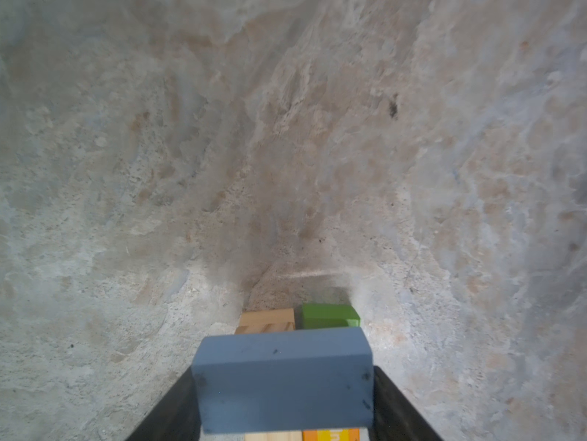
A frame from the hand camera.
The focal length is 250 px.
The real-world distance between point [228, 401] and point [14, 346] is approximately 153 millimeters.
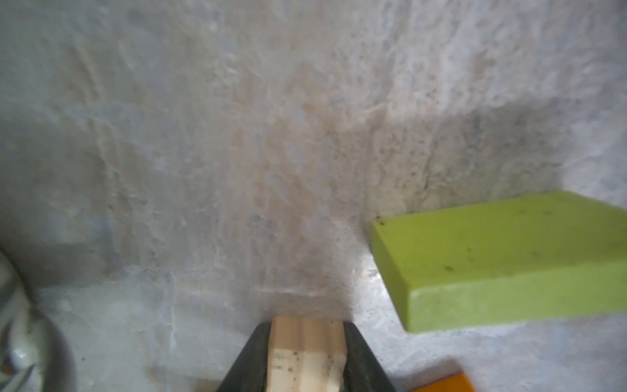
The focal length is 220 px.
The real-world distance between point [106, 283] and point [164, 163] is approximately 58 millimeters.
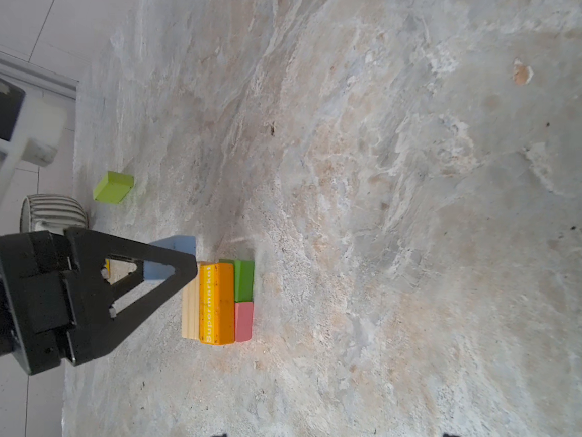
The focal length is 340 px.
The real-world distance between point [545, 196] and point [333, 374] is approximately 150 millimeters.
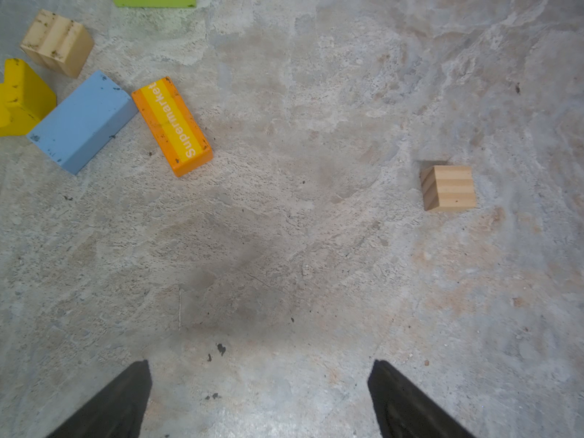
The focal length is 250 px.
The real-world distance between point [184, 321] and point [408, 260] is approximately 164 millimeters.
